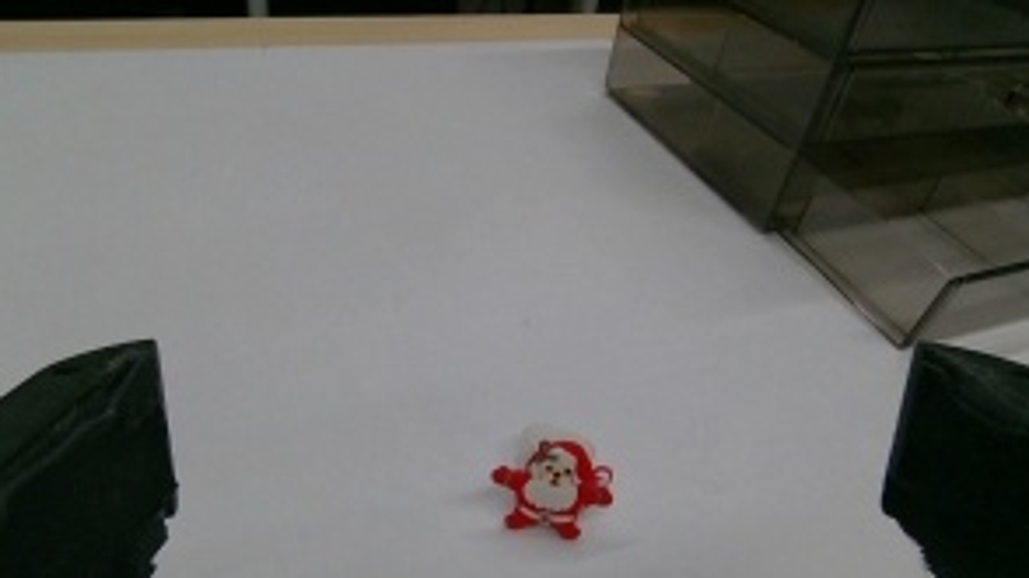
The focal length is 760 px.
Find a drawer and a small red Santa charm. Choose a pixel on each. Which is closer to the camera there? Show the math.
Drawer: at (925, 96), depth ≈ 28.3 cm
Small red Santa charm: at (558, 485), depth ≈ 18.2 cm
Depths: 18.2 < 28.3
Answer: small red Santa charm
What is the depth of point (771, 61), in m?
0.284
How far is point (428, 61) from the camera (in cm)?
39.6
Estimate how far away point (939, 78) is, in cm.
28.0
